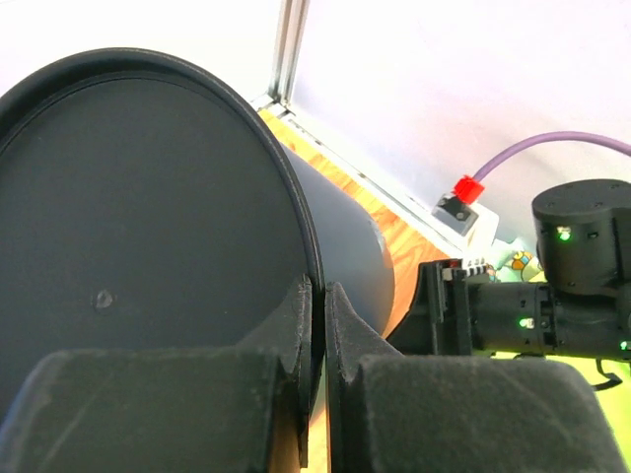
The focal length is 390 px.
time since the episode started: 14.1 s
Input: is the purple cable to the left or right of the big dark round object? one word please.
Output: right
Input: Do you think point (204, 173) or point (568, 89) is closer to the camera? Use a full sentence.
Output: Comparing how far point (204, 173) and point (568, 89) are from the camera, the nearer is point (204, 173).
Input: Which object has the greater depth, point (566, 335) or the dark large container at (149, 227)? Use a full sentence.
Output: Of point (566, 335) and the dark large container at (149, 227), the one farther from the camera is point (566, 335).
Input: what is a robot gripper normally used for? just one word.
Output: grasping
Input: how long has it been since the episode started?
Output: 14.1 seconds
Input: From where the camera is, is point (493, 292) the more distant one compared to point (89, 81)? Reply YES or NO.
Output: YES
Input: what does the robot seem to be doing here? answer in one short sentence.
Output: it seems to be gripping the rim of a dark round container.
